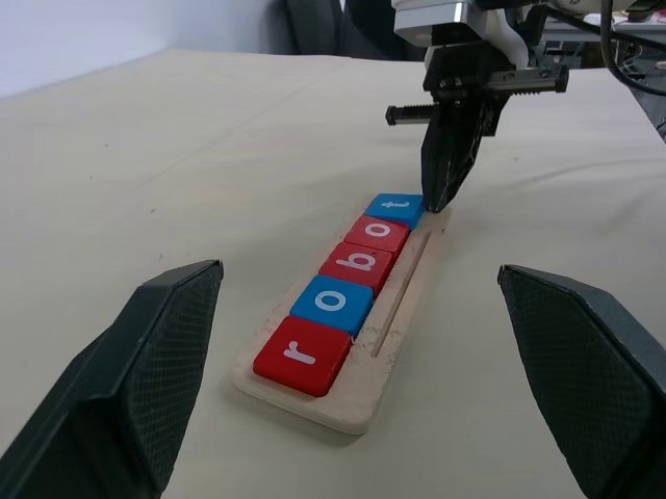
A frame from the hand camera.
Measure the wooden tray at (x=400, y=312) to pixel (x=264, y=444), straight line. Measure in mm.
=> Around 87 mm.
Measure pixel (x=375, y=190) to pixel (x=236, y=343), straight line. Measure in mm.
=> Around 167 mm.
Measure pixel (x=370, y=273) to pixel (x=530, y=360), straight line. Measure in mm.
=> Around 126 mm.
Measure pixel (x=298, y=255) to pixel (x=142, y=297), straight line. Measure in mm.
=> Around 173 mm.
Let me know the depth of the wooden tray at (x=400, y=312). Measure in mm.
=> Around 201 mm.
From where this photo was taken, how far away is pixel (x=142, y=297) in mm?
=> Around 74 mm.
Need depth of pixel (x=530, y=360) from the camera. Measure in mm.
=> Around 89 mm.
